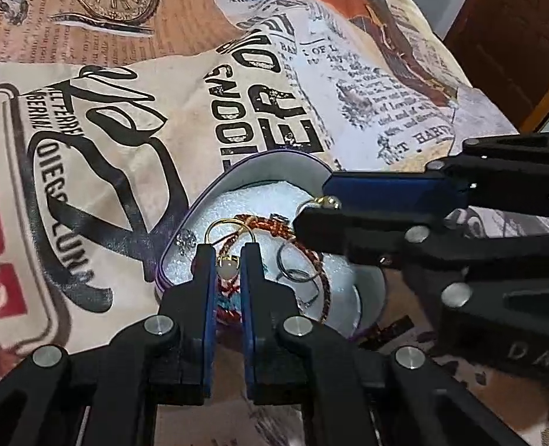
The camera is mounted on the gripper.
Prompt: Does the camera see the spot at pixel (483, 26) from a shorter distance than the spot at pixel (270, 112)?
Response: No

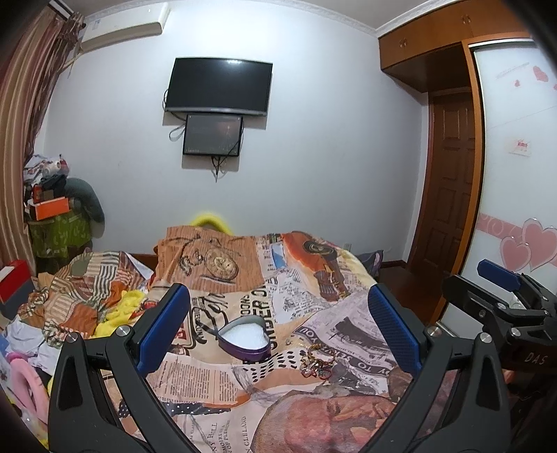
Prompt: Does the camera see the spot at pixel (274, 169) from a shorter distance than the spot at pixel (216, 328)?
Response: No

